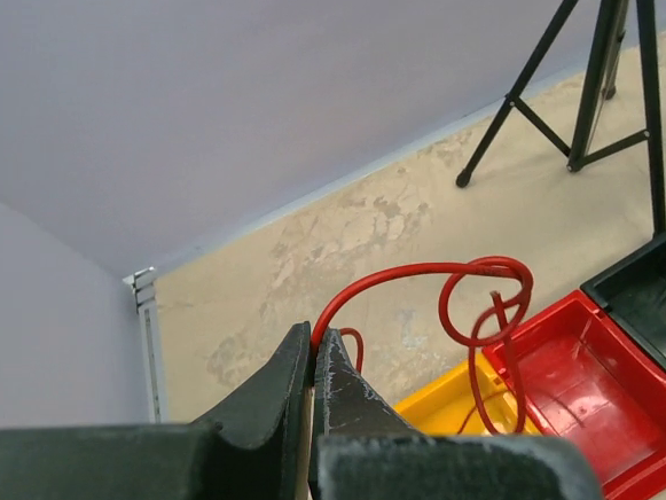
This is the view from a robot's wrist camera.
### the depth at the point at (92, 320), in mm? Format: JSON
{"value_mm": 658}

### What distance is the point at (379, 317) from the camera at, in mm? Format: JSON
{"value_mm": 589}

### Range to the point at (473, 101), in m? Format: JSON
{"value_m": 0.723}

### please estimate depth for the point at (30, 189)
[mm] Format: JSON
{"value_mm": 603}

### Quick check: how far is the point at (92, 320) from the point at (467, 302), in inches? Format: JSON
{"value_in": 21.0}

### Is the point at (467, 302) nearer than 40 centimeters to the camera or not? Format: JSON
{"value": false}

